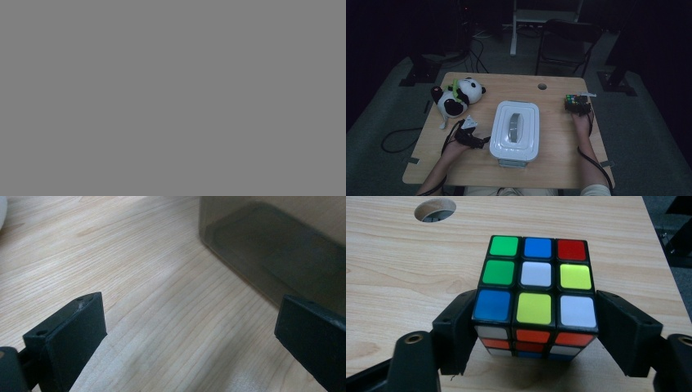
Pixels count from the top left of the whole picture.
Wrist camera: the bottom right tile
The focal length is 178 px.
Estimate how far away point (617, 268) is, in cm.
15.9
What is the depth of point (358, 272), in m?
0.164
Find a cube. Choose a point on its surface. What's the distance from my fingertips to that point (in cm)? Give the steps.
Where the fingertips would meet: at (532, 304), depth ≈ 11.2 cm
Cube: at (535, 278), depth ≈ 8.1 cm
Forward = object depth - fingertip depth = 8.1 - 11.2 = -3.1 cm
Right of the fingertips ≈ -0.1 cm
Down from the fingertips ≈ -1.4 cm
Straight-line distance = sqrt(forward^2 + right^2 + down^2) = sqrt((-3.1)^2 + (-0.1)^2 + (-1.4)^2) = 3.4 cm
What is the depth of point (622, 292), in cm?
14.5
